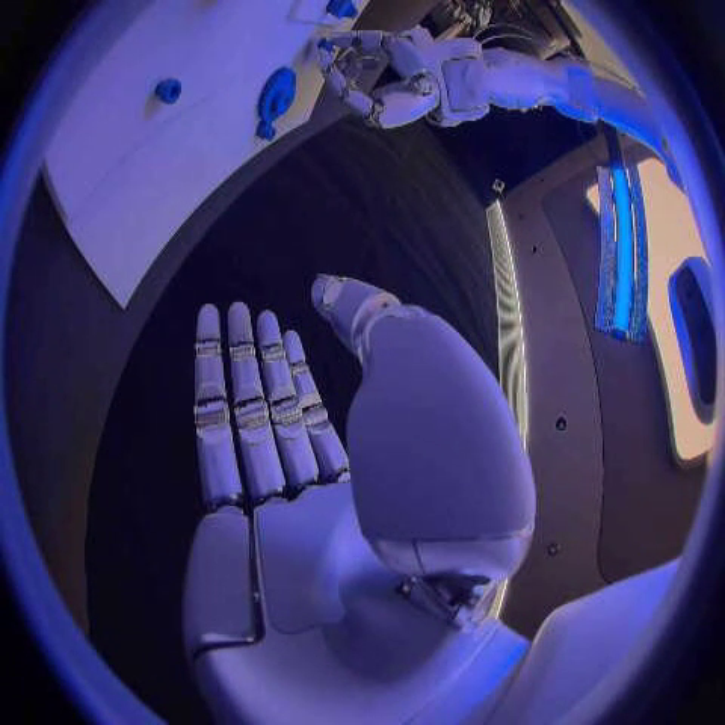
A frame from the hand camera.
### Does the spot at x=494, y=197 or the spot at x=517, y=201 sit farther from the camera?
the spot at x=494, y=197

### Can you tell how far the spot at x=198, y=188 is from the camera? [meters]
0.15 m

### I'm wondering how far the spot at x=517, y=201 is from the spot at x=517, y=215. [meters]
0.24 m

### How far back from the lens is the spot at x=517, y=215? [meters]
1.95 m

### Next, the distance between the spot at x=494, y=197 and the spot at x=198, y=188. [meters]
3.62 m

